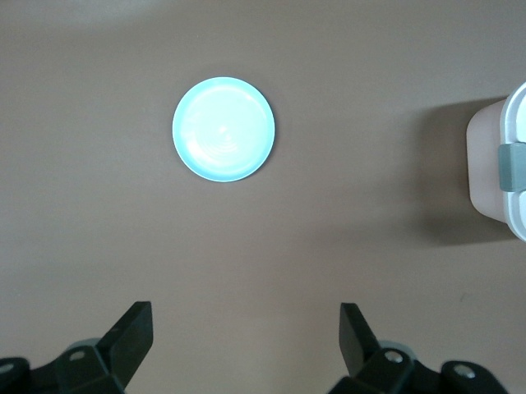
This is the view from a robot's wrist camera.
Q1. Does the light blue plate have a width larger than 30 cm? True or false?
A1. false

